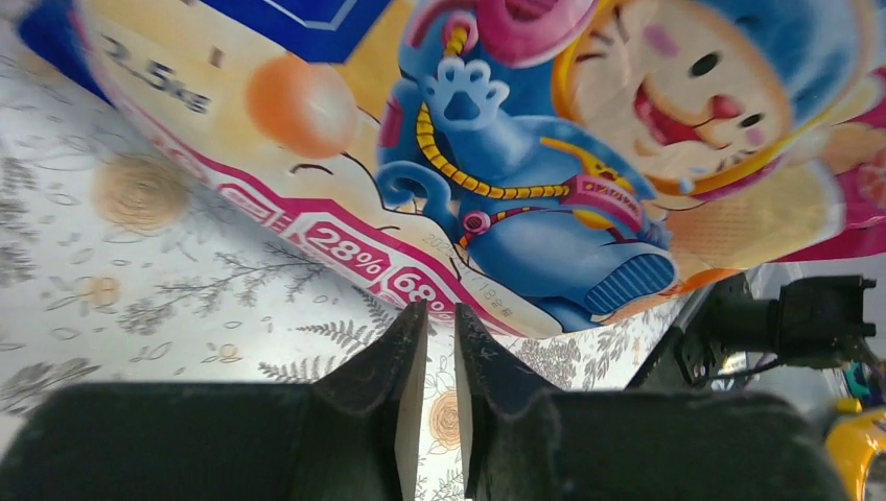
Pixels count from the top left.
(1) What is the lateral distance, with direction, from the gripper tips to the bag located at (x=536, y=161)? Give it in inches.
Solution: For the bag located at (x=536, y=161): 1.3 inches right.
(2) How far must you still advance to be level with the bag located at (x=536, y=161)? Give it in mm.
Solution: About 45 millimeters, forward only.
